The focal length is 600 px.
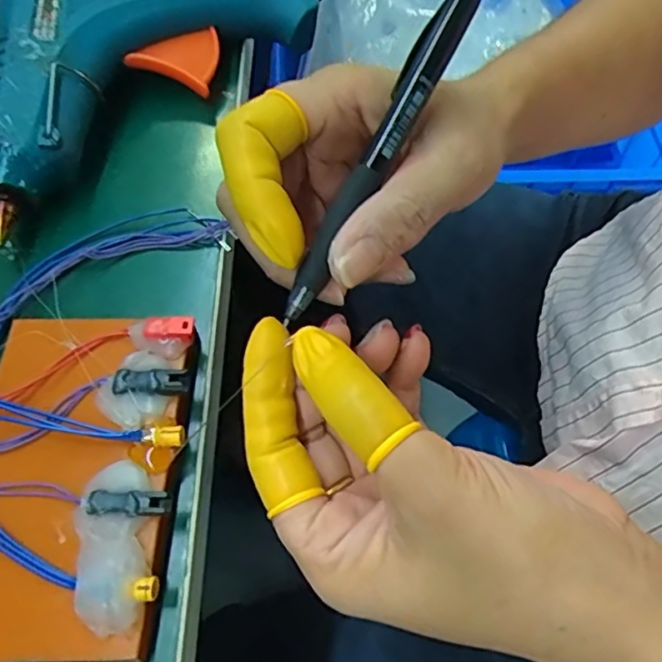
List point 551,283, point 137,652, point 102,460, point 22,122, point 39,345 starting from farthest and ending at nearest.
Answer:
1. point 551,283
2. point 22,122
3. point 39,345
4. point 102,460
5. point 137,652

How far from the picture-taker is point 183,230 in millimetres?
283

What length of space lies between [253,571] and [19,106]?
0.329 meters

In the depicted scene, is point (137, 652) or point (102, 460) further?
point (102, 460)

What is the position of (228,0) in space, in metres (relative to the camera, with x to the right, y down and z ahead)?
(-0.055, -0.178, 0.321)

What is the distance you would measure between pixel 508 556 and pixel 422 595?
0.029 metres

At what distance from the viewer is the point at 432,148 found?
0.211 metres

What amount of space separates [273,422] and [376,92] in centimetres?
12.1

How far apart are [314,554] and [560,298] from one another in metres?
0.283

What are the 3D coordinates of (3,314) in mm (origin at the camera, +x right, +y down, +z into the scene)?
(-130, -7, 252)

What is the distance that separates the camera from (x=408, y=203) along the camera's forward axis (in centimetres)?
19.6

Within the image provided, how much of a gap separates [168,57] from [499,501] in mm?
272

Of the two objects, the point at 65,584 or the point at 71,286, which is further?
the point at 71,286

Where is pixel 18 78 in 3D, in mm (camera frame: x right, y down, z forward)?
(-141, -115, 279)

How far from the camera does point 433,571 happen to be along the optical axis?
17.1 cm

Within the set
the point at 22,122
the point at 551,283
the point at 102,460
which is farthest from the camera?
the point at 551,283

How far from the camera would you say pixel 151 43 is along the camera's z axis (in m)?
0.312

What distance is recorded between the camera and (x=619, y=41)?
0.304 m

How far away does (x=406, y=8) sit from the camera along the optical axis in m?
0.732

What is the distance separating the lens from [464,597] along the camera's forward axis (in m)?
0.170

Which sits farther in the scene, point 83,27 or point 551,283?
point 551,283

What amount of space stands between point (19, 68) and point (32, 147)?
0.043 metres

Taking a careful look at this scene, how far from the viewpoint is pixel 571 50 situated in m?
0.288
